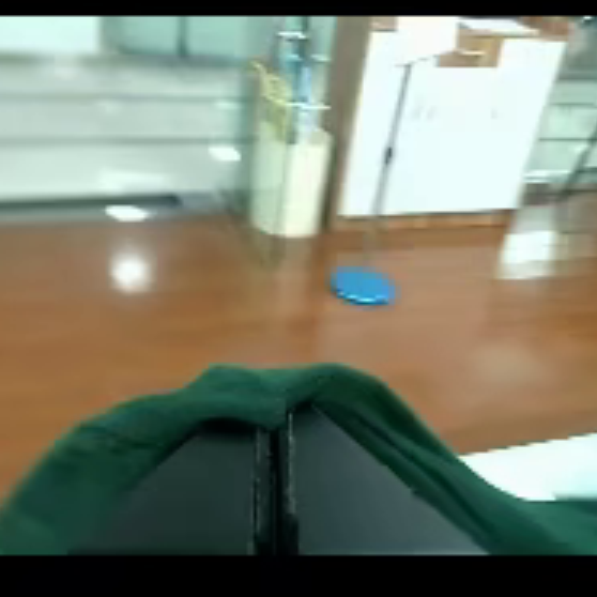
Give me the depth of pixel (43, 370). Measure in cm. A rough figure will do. 110 cm
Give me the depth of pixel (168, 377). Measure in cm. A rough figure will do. 113 cm
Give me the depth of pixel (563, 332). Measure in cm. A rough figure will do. 136 cm
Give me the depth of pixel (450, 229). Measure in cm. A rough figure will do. 168 cm
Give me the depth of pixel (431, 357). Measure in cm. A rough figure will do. 125 cm
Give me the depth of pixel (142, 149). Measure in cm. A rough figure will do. 155 cm
